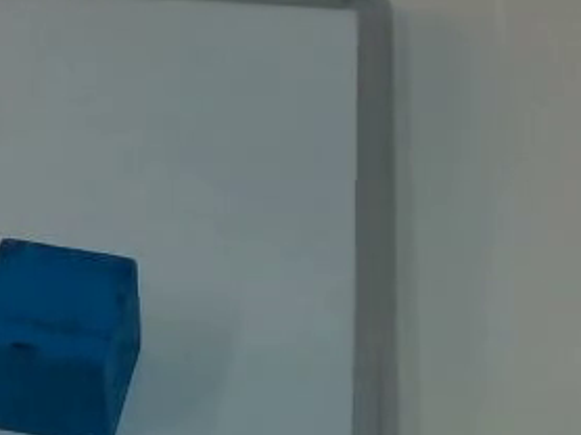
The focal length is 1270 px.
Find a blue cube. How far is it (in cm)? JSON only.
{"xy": [53, 325], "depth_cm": 42.9}
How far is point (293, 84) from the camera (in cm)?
59.3
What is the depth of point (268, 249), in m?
0.525
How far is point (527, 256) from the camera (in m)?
0.529
